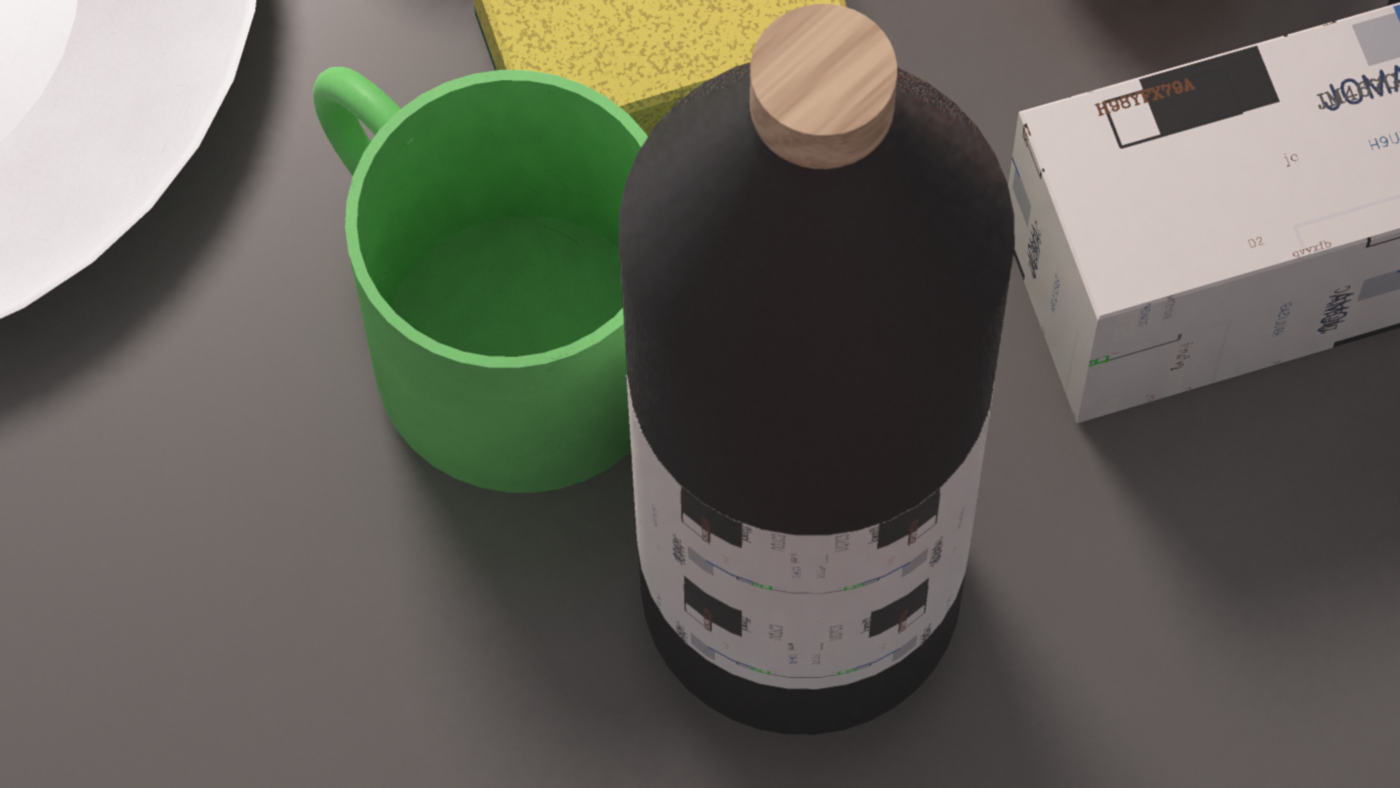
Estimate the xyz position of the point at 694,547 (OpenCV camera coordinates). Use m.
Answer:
(-0.001, 0.037, 1.012)

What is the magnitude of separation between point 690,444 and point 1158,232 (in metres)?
0.196

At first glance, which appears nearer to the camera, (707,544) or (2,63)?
(707,544)

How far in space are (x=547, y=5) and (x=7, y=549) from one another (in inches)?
8.37

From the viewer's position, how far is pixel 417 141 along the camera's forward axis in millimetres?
1106

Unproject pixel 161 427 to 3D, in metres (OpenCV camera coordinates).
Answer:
(-0.150, 0.009, 1.154)

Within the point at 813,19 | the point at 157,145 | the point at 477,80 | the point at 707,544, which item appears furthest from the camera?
the point at 157,145

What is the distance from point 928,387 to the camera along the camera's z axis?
2.983 ft

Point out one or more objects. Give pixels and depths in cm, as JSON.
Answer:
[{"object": "bottle", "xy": [810, 373], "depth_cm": 89.6}]

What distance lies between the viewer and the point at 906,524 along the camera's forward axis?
98.6 centimetres

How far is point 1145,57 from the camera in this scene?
1195 mm

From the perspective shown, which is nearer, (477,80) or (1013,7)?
(477,80)

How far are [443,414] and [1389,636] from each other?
0.865 feet

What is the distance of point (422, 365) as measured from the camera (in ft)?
3.537

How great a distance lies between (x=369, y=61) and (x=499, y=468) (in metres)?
0.140

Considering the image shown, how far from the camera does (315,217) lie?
1178 millimetres

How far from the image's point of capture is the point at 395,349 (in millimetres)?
1083

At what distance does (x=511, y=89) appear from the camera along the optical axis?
1099mm
